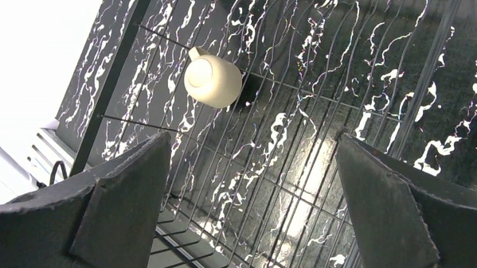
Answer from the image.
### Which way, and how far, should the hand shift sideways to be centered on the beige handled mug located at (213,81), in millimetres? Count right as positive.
-47

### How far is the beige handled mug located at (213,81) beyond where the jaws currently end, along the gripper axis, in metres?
0.180

